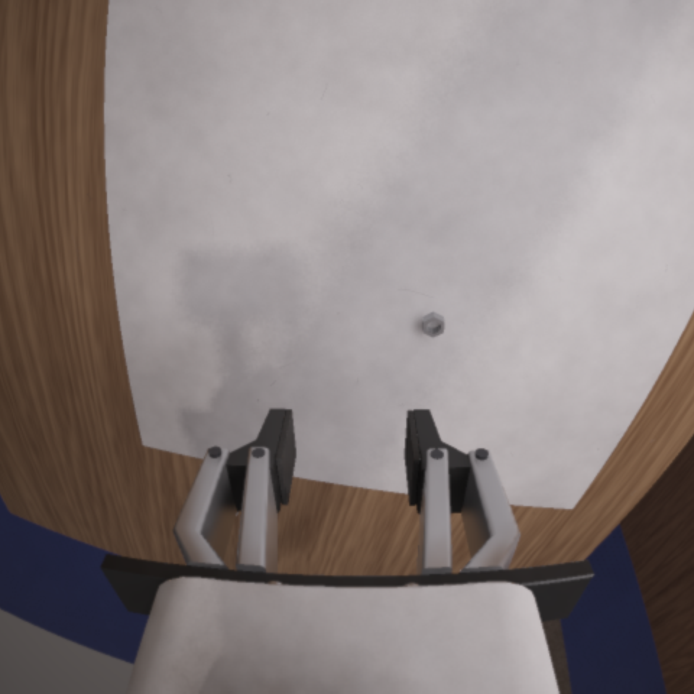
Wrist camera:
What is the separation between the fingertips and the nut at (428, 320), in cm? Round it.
12 cm.
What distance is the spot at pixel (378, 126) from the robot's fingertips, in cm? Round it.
15 cm.
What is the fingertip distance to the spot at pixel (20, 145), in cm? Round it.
27 cm.
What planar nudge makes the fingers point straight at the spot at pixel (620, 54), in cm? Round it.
14 cm to the right, then 16 cm up.
